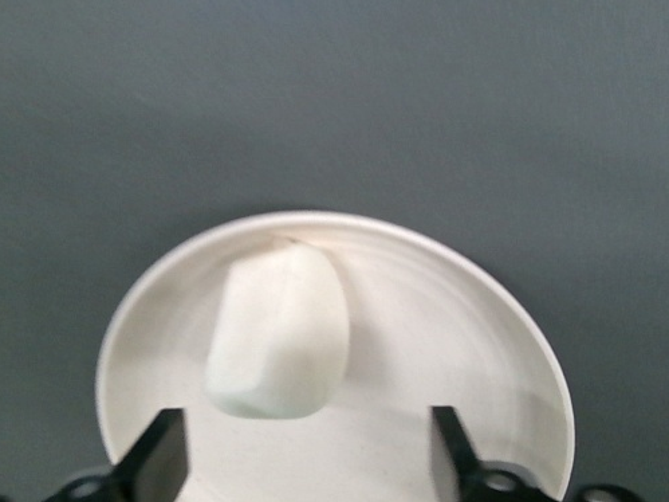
The z-distance from the camera to point (503, 448) is 223 millimeters.
Measured point to point, the bun at (280, 337) and the round cream plate at (444, 328) are 71 millimeters apart.
The round cream plate at (444, 328) lies at roughly 214 millimeters from the camera.
The camera is separated from point (62, 6) by 197 millimeters.
The camera sees the bun at (280, 337) at a depth of 183 millimeters.
In camera coordinates, point (141, 20) has a depth of 195 millimeters.
Point (526, 330) appears at a camera distance of 197 millimeters.
The picture puts point (244, 12) at a depth of 189 millimeters.
